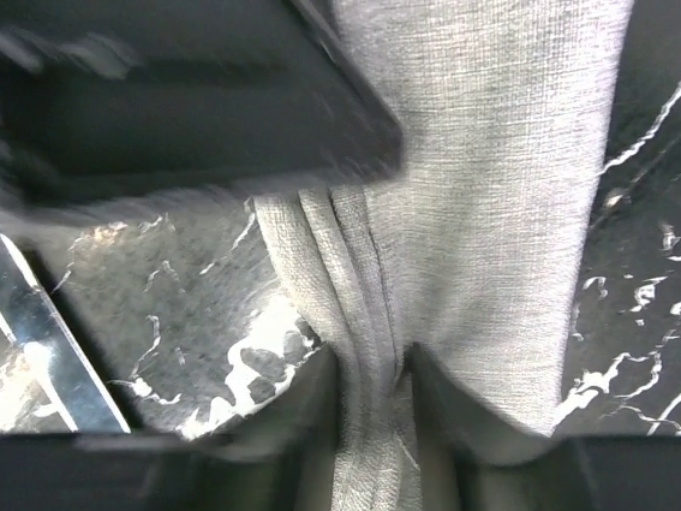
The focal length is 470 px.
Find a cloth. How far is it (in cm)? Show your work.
Pixel: (453, 257)
Opposite edges: (270, 250), (569, 304)
Span in pixels = √((569 - 270)² + (304 - 250)²) = 304 px
Actual span ≈ 9.3 cm
Depth = focal length · actual span / span in pixels = 470 · 9.3 / 304 = 14.4 cm
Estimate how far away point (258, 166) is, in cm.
8.9
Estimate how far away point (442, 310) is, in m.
0.146
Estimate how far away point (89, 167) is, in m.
0.073
